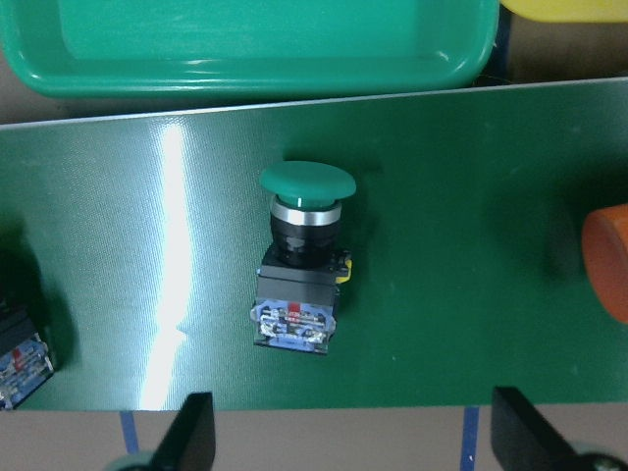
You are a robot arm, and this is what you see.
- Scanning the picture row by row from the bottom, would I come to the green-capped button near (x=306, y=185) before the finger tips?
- no
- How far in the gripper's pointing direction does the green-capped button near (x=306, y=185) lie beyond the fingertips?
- approx. 23 mm
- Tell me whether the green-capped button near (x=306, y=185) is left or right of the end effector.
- left
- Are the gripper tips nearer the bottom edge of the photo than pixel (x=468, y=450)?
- no
